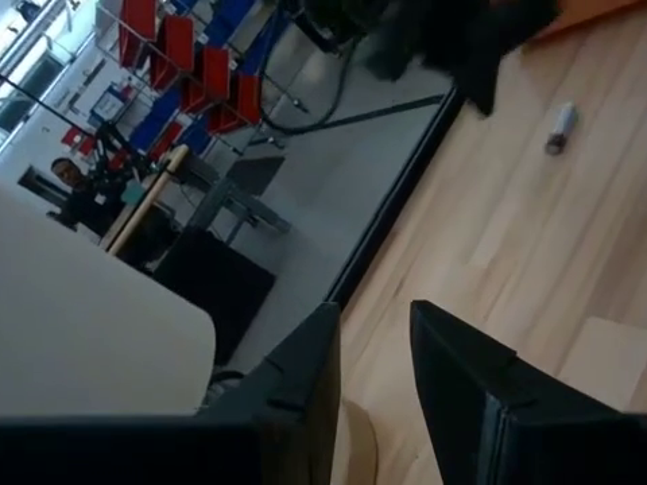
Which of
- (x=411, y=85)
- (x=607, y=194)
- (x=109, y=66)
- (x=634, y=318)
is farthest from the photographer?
(x=109, y=66)

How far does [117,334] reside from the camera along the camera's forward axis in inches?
9.93

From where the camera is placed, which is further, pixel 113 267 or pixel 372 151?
pixel 372 151

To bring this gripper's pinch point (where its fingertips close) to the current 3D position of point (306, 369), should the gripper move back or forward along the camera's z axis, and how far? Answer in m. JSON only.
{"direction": "back", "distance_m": 0.039}

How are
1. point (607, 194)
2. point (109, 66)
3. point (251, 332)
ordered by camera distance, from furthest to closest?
point (109, 66), point (251, 332), point (607, 194)

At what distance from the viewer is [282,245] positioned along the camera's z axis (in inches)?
109.64

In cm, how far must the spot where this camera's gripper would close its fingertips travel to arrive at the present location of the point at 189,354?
19.4

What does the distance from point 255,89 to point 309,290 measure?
208.6 centimetres

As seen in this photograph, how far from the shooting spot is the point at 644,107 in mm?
344

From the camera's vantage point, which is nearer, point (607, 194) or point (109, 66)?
point (607, 194)

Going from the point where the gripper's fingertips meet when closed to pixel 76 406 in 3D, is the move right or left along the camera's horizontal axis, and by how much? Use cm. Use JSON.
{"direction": "left", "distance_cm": 13.7}

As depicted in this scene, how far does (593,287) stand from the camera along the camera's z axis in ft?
0.96

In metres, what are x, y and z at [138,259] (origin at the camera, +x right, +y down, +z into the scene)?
(-1.105, 0.101, 2.611)

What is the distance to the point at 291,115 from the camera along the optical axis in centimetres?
411.1

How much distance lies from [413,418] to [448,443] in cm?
28.9

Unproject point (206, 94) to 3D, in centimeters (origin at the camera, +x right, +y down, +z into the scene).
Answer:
(-92.0, -116.6, 346.1)

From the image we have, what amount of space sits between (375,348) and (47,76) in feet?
14.19

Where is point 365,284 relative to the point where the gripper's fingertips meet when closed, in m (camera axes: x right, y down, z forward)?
(0.036, 0.028, 0.381)

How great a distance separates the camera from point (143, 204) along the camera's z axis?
2355 millimetres

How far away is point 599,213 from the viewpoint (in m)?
0.32

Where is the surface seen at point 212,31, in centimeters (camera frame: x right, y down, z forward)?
(-100.4, -190.6, 395.2)

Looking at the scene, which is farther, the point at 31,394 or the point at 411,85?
the point at 411,85

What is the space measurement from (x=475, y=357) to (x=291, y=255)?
8.362 feet

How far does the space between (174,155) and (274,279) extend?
90.3 cm

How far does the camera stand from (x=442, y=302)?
0.39m

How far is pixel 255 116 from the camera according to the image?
3.65 m

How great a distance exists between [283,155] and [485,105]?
349.0 centimetres
